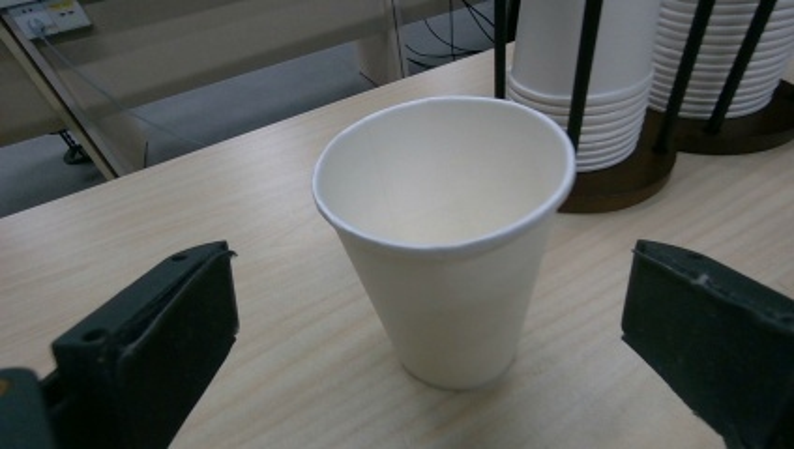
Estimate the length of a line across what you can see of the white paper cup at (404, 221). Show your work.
Actual size ~ 6.5 cm
Edge pixels: (313, 191), (539, 266)
Size in pixels = sqrt((539 - 313)**2 + (266 - 191)**2) = 238 px
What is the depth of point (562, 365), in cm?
15.5
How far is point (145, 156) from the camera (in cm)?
165.1
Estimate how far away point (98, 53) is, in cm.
122.8
